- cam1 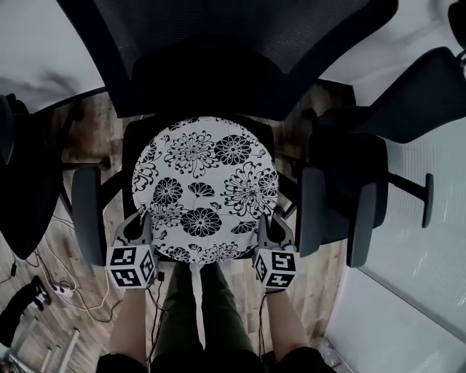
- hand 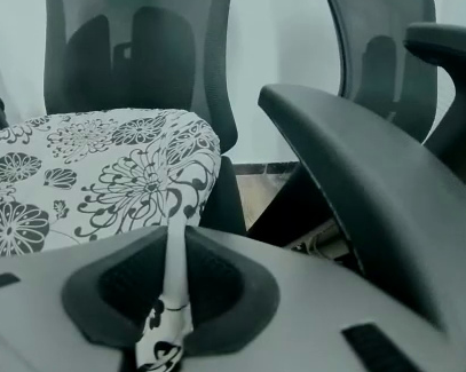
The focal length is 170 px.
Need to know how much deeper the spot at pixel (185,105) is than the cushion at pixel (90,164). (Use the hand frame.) About 0.155 m
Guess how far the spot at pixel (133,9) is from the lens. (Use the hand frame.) About 0.177 m
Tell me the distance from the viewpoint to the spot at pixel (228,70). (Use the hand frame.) About 0.558 m
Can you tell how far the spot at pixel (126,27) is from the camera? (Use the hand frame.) About 0.194 m
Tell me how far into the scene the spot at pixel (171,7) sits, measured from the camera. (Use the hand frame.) About 0.190 m
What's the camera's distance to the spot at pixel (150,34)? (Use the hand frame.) About 0.213 m
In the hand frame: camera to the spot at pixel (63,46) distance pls About 0.170 m
